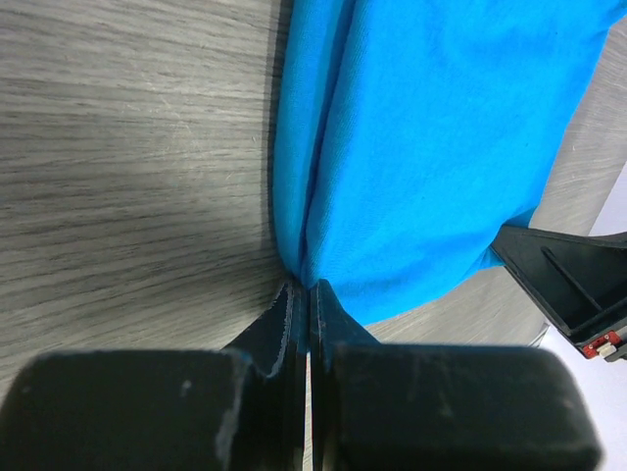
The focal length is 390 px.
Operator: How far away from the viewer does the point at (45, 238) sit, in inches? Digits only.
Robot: 3.4
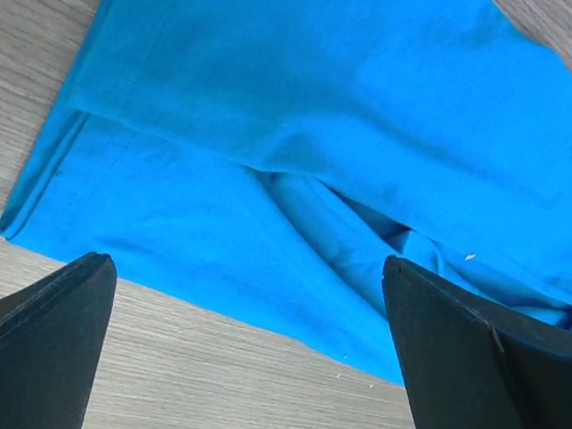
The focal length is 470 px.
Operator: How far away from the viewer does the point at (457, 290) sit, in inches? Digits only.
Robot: 4.4
